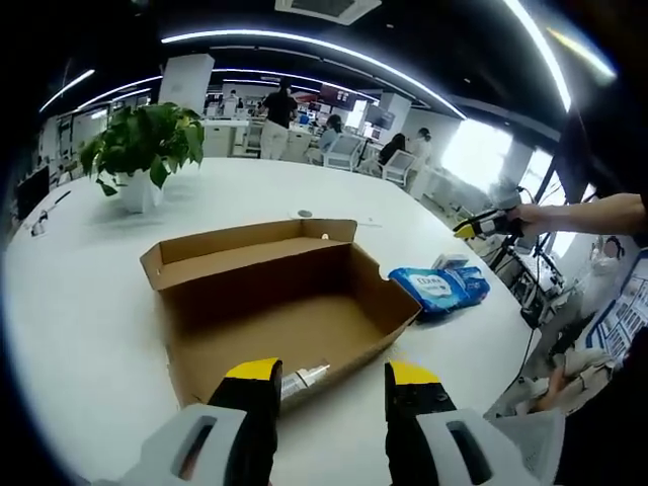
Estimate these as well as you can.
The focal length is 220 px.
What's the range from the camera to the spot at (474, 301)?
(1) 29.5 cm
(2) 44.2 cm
2
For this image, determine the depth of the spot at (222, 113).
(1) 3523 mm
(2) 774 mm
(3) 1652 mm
1
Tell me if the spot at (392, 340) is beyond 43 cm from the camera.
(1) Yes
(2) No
2
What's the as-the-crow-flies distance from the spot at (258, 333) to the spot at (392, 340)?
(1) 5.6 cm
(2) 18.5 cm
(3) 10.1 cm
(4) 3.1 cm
2
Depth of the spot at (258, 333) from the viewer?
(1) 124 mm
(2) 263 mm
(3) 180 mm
2
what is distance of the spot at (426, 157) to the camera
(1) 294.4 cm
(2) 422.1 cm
1
